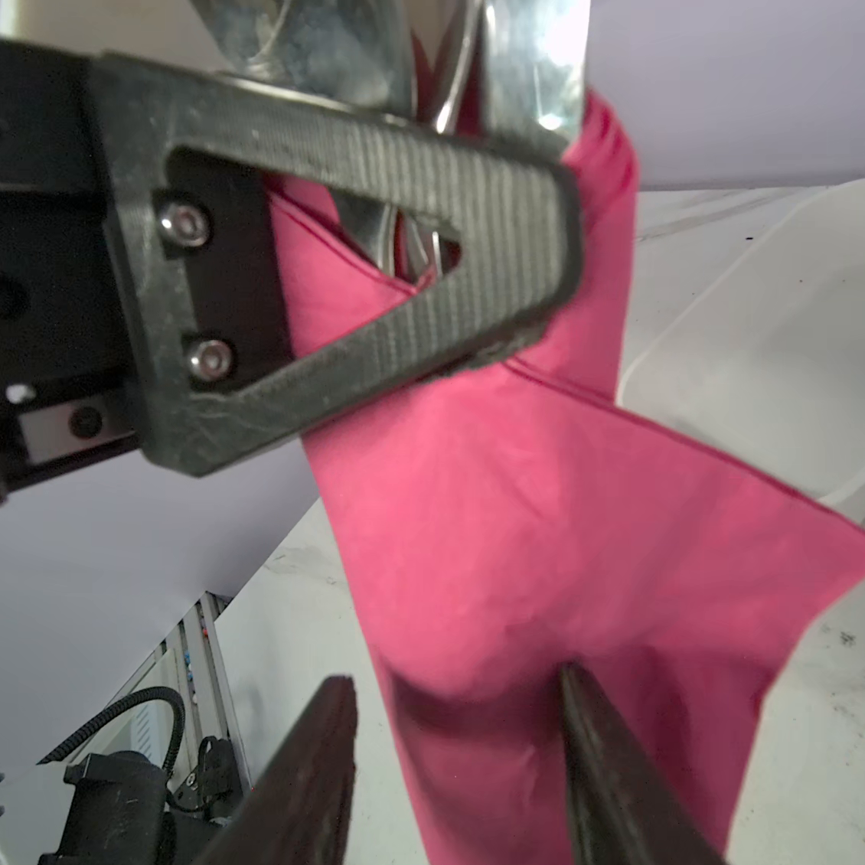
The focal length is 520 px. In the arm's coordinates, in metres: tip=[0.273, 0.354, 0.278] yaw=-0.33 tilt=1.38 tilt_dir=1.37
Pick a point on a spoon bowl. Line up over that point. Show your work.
Spoon bowl: pixel (305, 29)
Spot straight below the gripper: (449, 699)
Offset right in the picture ~ 0.032 m, ignoring height (the point only appears left of the landing spot because of the viewpoint)
Offset up in the picture ~ 0.053 m
Picture right, in the arm's axes = (cos(yaw), sin(yaw)) = (cos(-0.33), sin(-0.33)) = (0.946, -0.324)
Picture up, in the arm's axes = (-sin(yaw), cos(yaw)) = (0.324, 0.946)
Move = offset right * picture right + offset up * picture up = 0.032 * (0.946, -0.324) + 0.053 * (0.324, 0.946) = (0.047, 0.040) m
Goal = tip + move = (0.273, 0.354) + (0.047, 0.040) = (0.320, 0.394) m
Length of the move = sqrt(0.047**2 + 0.040**2) = 0.062 m
Lined up before the move (within 0.02 m)? 0.062 >= 0.02, so no
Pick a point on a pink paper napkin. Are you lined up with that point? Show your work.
Pink paper napkin: pixel (519, 530)
Spot straight below the gripper: (449, 699)
Offset right in the picture ~ 0.027 m
Offset up in the picture ~ 0.010 m
Picture right, in the arm's axes = (cos(yaw), sin(yaw)) = (cos(-0.33), sin(-0.33)) = (0.946, -0.324)
Picture up, in the arm's axes = (-sin(yaw), cos(yaw)) = (0.324, 0.946)
Move = offset right * picture right + offset up * picture up = 0.027 * (0.946, -0.324) + 0.010 * (0.324, 0.946) = (0.029, 0.001) m
Goal = tip + move = (0.273, 0.354) + (0.029, 0.001) = (0.302, 0.355) m
Length of the move = sqrt(0.029**2 + 0.001**2) = 0.029 m
Lined up (within 0.02 m)? 0.029 >= 0.02, so no
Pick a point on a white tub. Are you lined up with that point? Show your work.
White tub: pixel (839, 316)
Spot straight below the gripper: (449, 699)
Offset right in the picture ~ 0.190 m
Offset up in the picture ~ 0.287 m
Picture right, in the arm's axes = (cos(yaw), sin(yaw)) = (cos(-0.33), sin(-0.33)) = (0.946, -0.324)
Picture up, in the arm's axes = (-sin(yaw), cos(yaw)) = (0.324, 0.946)
Move = offset right * picture right + offset up * picture up = 0.190 * (0.946, -0.324) + 0.287 * (0.324, 0.946) = (0.273, 0.210) m
Goal = tip + move = (0.273, 0.354) + (0.273, 0.210) = (0.546, 0.564) m
Length of the move = sqrt(0.273**2 + 0.210**2) = 0.344 m
Lined up (within 0.02 m)? 0.344 >= 0.02, so no
